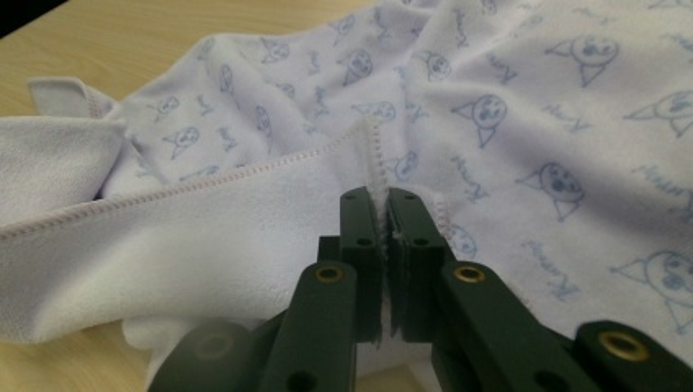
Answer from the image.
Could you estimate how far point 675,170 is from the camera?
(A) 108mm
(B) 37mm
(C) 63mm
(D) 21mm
A
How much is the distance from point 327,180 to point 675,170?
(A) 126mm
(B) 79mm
A
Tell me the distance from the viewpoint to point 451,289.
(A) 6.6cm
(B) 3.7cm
A
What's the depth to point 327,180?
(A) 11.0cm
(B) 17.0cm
B
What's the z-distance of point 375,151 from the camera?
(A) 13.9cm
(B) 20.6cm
A
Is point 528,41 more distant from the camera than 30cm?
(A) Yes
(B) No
B
